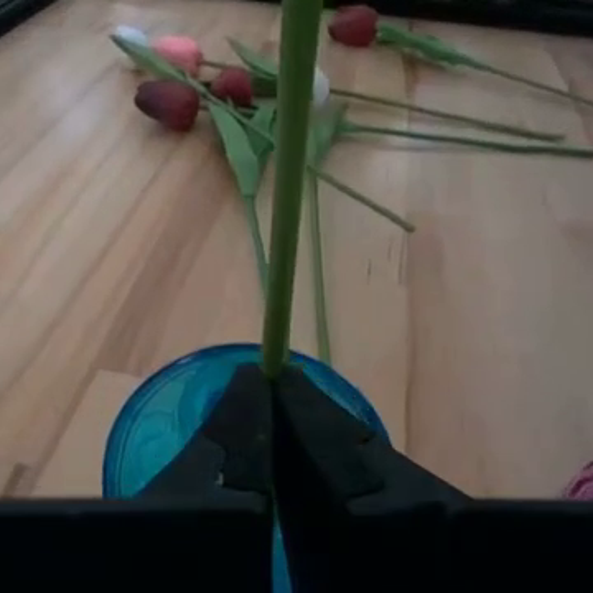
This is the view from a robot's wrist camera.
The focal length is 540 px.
The dark red tulip at (167, 99) should sit in the middle of the final image. Adding canvas is not allowed, only trimming: which side, left or right?
right
If the arm must approach the green stem at (526, 149) from the side without crossing over the dark red tulip at (167, 99) in the image, should it come from the right or left?
right
